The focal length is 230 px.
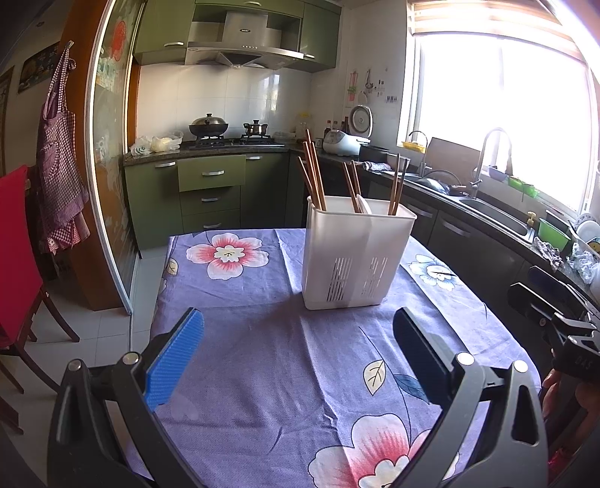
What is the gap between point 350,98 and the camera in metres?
1.71

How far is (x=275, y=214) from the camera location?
194.9 cm

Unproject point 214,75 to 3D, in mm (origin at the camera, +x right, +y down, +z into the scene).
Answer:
(-749, -1543, 1557)

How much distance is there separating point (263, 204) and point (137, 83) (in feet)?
5.30

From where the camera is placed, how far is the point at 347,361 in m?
0.26

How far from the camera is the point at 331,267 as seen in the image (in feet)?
0.97

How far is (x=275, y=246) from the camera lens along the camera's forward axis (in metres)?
0.49

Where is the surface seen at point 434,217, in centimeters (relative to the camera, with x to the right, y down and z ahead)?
(53.8, -11.5, 79.4)

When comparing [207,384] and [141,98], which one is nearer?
[207,384]

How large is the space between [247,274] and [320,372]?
219 millimetres

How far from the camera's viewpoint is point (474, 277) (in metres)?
0.66

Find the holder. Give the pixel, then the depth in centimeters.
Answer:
(356, 255), 29.1 centimeters

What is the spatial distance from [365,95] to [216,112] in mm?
1317

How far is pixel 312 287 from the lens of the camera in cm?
31.1

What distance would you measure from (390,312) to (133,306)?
1427 millimetres

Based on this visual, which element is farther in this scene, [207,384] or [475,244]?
[475,244]

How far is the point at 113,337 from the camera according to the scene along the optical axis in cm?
89.0

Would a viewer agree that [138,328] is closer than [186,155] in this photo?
Yes
